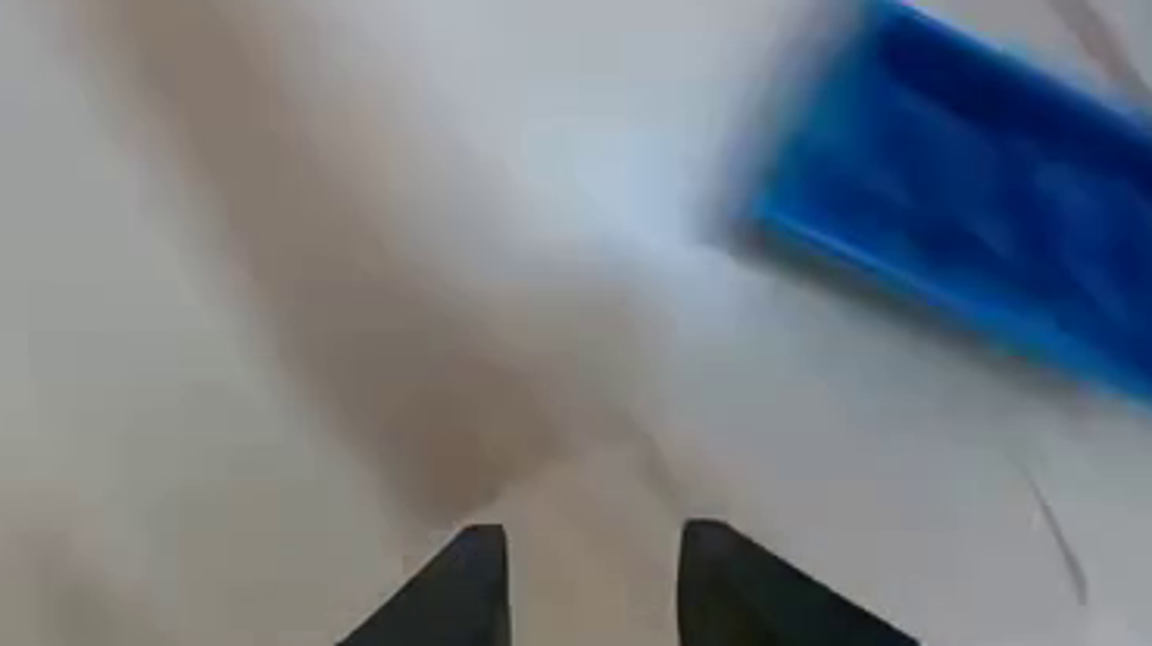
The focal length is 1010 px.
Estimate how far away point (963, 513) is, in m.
0.146
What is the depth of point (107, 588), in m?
0.162
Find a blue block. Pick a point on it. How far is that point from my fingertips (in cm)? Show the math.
Where the fingertips would meet: at (590, 569), depth ≈ 10.9 cm
Blue block: at (966, 179), depth ≈ 13.7 cm
Ahead = object depth − fingertip depth = 13.7 − 10.9 = 2.8 cm
Right of the fingertips ≈ 5.4 cm
Down from the fingertips ≈ -4.8 cm
Distance = √(ahead² + right² + down²) = √(2.8² + 5.4² + (-4.8)²) = 7.7 cm
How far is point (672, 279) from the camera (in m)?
0.148
